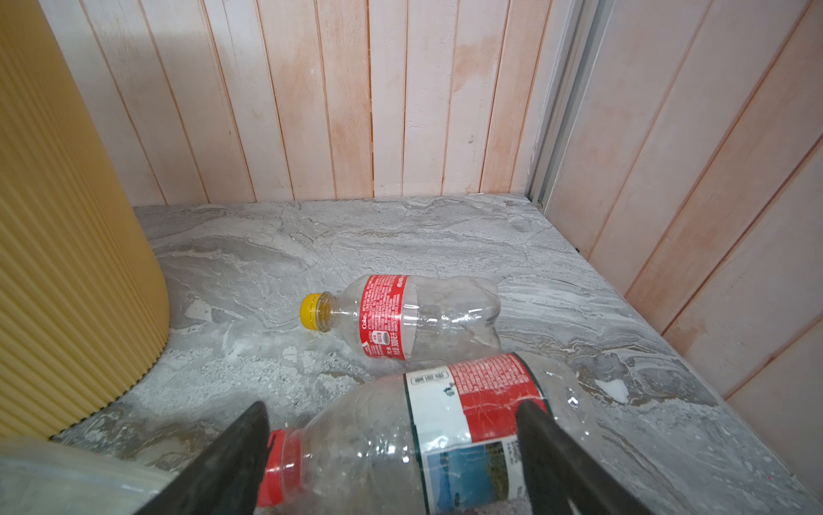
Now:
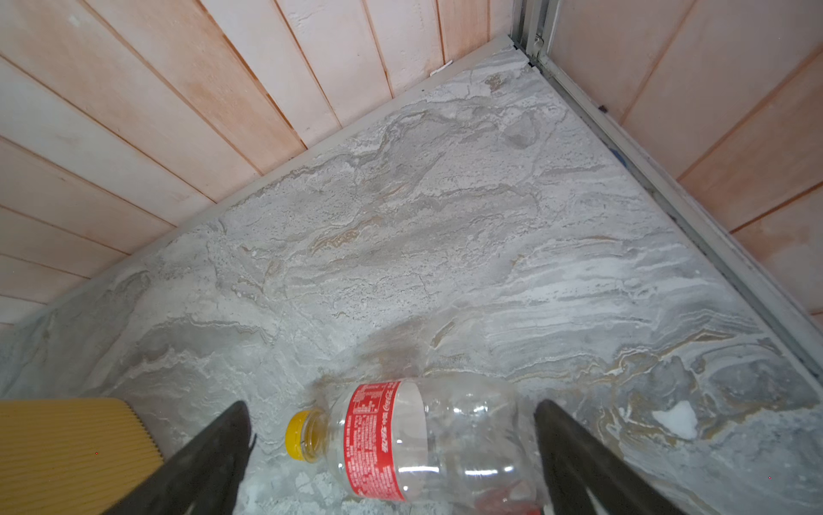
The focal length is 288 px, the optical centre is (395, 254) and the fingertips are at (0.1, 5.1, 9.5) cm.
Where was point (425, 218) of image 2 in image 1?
[448, 242]
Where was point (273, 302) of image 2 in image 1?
[318, 249]
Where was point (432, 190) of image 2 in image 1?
[457, 232]
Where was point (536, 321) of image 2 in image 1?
[514, 309]
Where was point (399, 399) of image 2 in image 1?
[410, 283]
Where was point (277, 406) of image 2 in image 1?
[292, 302]
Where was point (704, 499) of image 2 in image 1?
[633, 444]
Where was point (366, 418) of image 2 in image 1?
[382, 288]
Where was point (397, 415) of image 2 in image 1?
[408, 285]
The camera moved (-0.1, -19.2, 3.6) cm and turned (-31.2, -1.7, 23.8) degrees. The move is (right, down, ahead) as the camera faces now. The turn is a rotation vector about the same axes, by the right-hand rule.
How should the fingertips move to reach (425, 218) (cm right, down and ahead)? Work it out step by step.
In image 1: (448, 242)
Lens distortion: small
Without the rotation = (448, 242) rotated by (31.2, 1.7, -23.8) degrees = (420, 37)
Disparity in y = 37 - 218 = -181 px
Pixels from centre = 37 - 254 = -217 px
Depth = (focal length × move down - pixels from centre × move ahead) / disparity = (288 × (-19.2) - (-217) × 3.6) / (-181) = (-5529.6 - (-781.2)) / (-181) = -4748.4 / (-181) = 26.2 cm
Right of the camera ≈ 2.8 cm
Down from the camera ≈ -3.1 cm
From the fingertips = (right, down, depth) - fingertips = (2.8, -3.1, 26.2) - (0.1, 5.1, 9.5) = (2.7, -8.2, 16.7) cm
Would closing now pinch that exact spot? no
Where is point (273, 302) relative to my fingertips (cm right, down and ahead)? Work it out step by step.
In image 1: (318, 249)
Lens distortion: small
Without the rotation = (318, 249) rotated by (31.2, 1.7, -23.8) degrees = (287, 117)
Disparity in y = 117 - 302 = -185 px
Pixels from centre = 117 - 254 = -137 px
Depth = (focal length × move down - pixels from centre × move ahead) / disparity = (288 × (-19.2) - (-137) × 3.6) / (-185) = (-5529.6 - (-493.2)) / (-185) = -5036.4 / (-185) = 27.2 cm
Right of the camera ≈ -11.5 cm
Down from the camera ≈ 4.3 cm
From the fingertips = (right, down, depth) - fingertips = (-11.5, 4.3, 27.2) - (0.1, 5.1, 9.5) = (-11.6, -0.8, 17.7) cm
Would closing now pinch that exact spot? no
